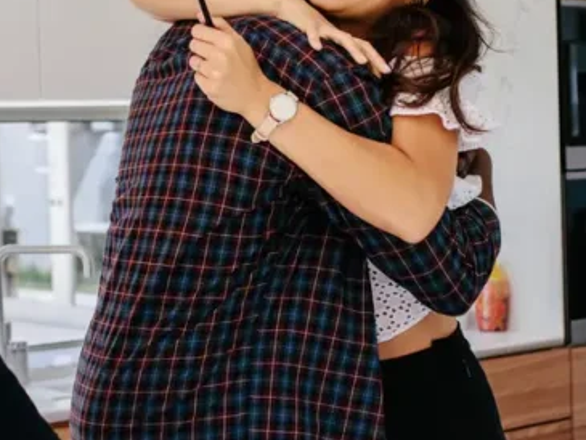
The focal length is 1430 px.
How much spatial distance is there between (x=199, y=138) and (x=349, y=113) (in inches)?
6.9

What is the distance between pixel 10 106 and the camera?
317 centimetres

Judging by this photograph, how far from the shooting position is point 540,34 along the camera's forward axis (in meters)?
3.77

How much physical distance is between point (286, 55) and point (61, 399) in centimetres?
164

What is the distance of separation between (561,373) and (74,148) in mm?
1435

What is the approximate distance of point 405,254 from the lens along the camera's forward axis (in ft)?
5.31

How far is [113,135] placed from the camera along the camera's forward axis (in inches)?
153

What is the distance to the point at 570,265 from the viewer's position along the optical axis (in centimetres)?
382

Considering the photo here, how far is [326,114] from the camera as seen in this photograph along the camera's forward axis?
164cm

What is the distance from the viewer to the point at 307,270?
167cm

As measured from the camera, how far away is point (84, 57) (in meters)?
3.14

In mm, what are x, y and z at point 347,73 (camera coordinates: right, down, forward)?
(63, -170, 1654)

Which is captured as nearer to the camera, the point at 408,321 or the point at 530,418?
the point at 408,321

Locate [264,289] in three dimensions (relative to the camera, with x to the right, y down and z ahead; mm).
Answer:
(-34, 81, 1660)

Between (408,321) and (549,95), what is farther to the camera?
(549,95)

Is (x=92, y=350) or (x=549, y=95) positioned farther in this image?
(x=549, y=95)

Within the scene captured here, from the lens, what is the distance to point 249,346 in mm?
1657

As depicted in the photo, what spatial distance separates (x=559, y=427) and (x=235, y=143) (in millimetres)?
2381

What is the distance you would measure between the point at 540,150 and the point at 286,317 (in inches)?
89.4

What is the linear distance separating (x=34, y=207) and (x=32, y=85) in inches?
34.1

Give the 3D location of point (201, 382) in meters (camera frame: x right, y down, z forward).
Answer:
(-0.10, 0.19, 1.64)
